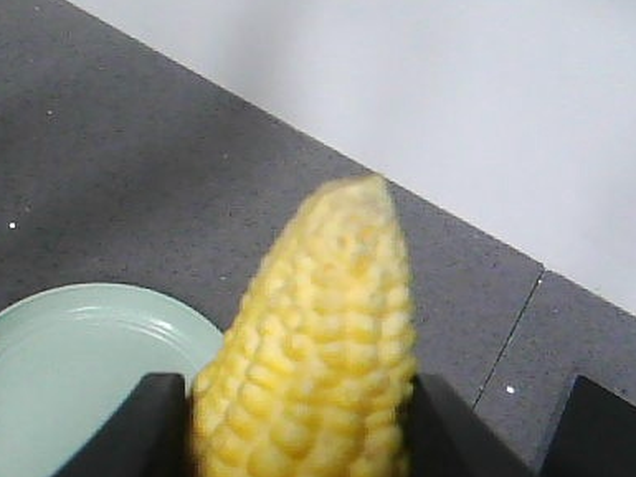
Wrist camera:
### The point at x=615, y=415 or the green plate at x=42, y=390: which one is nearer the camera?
the green plate at x=42, y=390

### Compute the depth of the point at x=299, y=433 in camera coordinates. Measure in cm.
10.9 centimeters

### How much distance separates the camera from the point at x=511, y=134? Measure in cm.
70.8 centimeters

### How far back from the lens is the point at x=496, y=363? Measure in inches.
26.3 inches

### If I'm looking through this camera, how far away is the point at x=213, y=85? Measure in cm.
83.6 centimeters

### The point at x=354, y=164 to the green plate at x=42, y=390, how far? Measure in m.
0.382 meters

